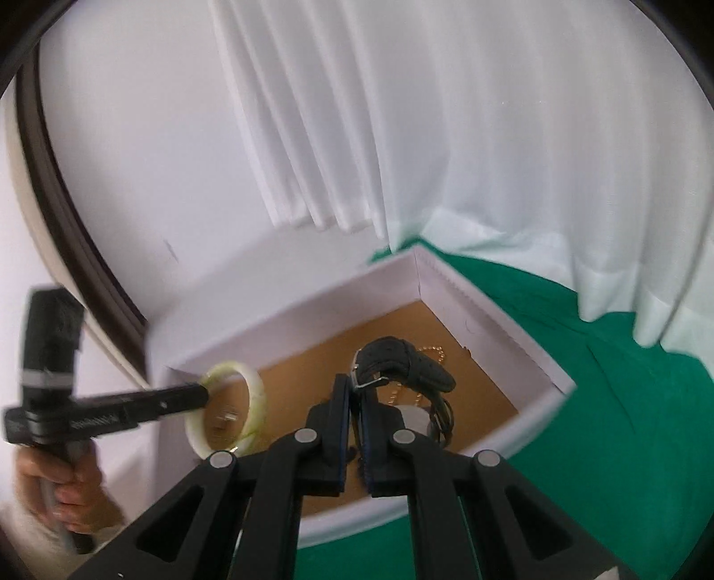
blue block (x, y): Blue block not visible.
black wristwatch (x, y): (402, 364)
